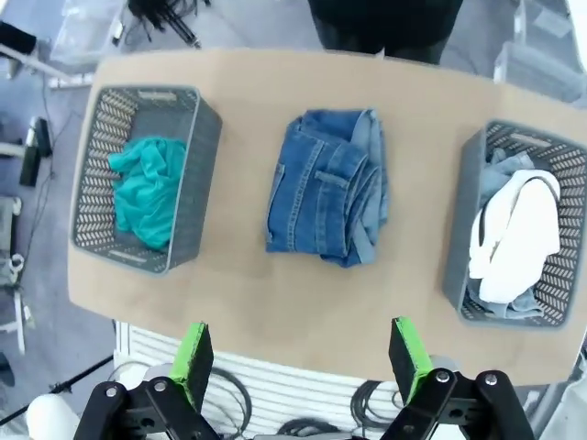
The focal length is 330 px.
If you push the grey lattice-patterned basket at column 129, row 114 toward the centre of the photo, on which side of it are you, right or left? Left.
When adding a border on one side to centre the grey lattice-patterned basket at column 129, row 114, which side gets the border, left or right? Left.
